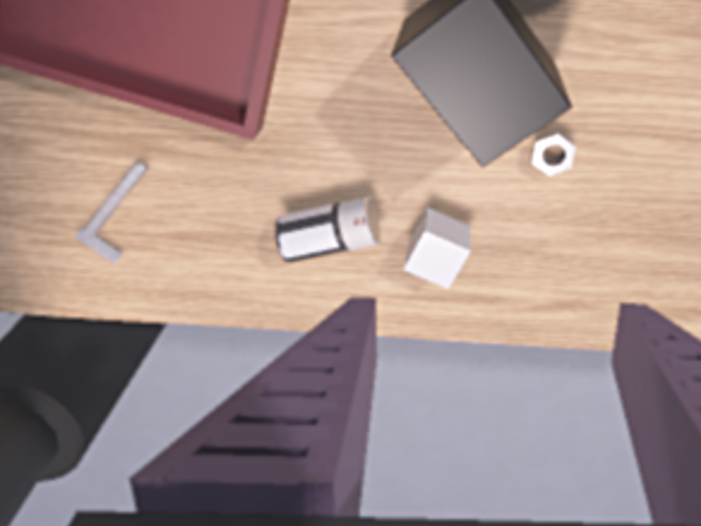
Give me the depth of the box @ (481, 66). No need to be exact. Tell me briefly.
Answer:
It's roughly 26 centimeters from the lens.
distance camera the nut @ (560, 159)
No need to be exact. Tell me briefly.
Answer:
I'd estimate 33 centimeters.
How far away does the battery @ (327, 229) sit from the point where this was shot? No need to be exact. Tell me briefly.
Answer:
That's 35 centimeters.
i need the depth for the hex key @ (109, 212)
No need to be exact. Tell me briefly.
Answer:
39 centimeters from the camera.
The block @ (438, 248) is how far from the camera? No need to be exact. Tell me briefly.
Answer:
Roughly 35 centimeters from the viewpoint.
Where along the depth axis is pixel (488, 116), counting from the camera? No need to be exact. Tell me briefly.
Answer:
27 centimeters from the camera.
